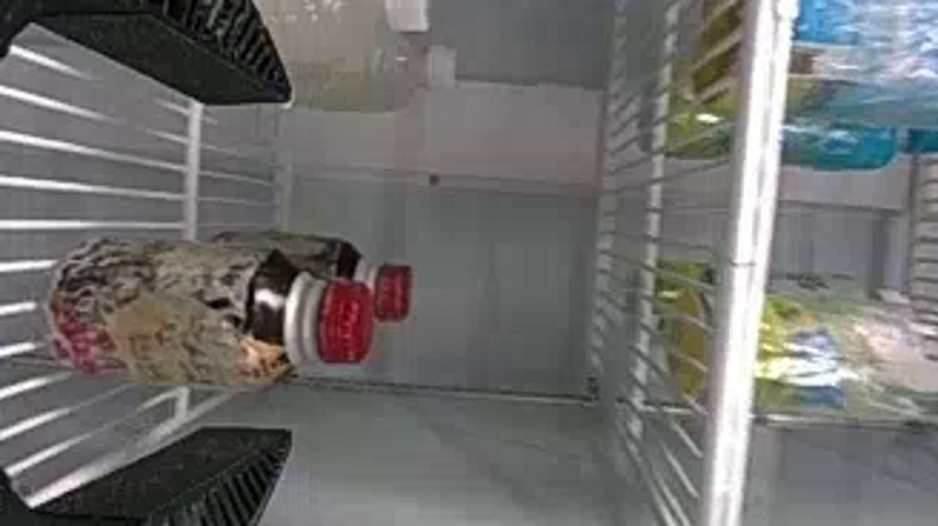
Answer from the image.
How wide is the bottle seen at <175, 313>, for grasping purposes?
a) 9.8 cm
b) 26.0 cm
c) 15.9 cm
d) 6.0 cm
d) 6.0 cm
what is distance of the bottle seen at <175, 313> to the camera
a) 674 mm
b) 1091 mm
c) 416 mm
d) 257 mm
d) 257 mm
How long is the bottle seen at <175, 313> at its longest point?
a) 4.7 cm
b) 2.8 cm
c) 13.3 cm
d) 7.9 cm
c) 13.3 cm
